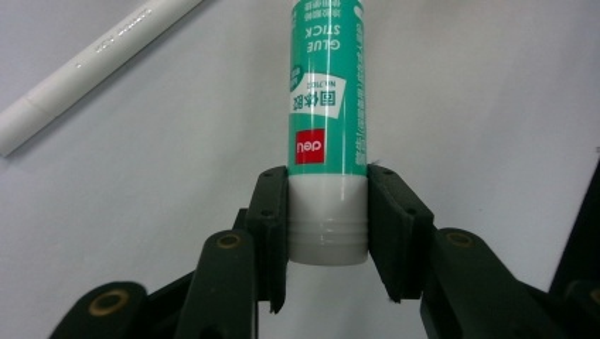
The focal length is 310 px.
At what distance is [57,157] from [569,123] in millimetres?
244

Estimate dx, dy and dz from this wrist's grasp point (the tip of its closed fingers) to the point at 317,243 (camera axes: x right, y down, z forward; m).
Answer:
(-0.005, 0.011, -0.035)

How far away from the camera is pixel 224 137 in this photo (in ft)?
0.458

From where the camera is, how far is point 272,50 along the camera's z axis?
0.146 meters

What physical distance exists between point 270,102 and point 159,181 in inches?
2.42

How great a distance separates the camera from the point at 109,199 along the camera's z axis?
0.132m

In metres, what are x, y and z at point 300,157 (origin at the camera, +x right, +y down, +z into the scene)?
(0.000, -0.003, 0.082)

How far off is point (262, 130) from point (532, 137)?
13.3 centimetres

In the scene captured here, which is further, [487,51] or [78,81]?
[487,51]

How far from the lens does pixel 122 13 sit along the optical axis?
0.143 meters

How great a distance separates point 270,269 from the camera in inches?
2.70

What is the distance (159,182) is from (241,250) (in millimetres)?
89

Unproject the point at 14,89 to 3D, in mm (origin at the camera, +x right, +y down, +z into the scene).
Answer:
(-126, -36, 135)

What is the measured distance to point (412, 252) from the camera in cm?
6.8

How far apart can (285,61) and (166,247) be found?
100 millimetres

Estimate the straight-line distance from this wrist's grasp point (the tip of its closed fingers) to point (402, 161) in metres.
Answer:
0.051

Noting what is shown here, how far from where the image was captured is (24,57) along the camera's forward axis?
5.39 inches

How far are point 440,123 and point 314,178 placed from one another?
0.098 meters

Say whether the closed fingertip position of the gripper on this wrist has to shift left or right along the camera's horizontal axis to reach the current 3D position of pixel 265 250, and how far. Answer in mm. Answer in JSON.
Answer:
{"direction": "left", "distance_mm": 17}

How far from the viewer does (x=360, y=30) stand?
0.283 feet

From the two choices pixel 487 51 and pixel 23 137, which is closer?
pixel 23 137

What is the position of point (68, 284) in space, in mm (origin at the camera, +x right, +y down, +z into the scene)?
(-97, 48, 127)

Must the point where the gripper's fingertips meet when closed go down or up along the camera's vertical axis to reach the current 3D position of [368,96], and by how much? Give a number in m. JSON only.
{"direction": "up", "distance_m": 0.043}

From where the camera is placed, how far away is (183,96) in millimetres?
140

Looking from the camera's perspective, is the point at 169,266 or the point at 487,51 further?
the point at 487,51
